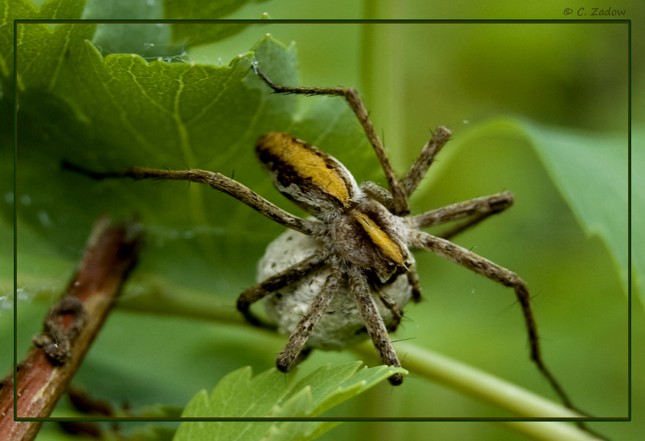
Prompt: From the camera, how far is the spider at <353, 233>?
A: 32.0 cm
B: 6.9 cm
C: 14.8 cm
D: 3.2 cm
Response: B

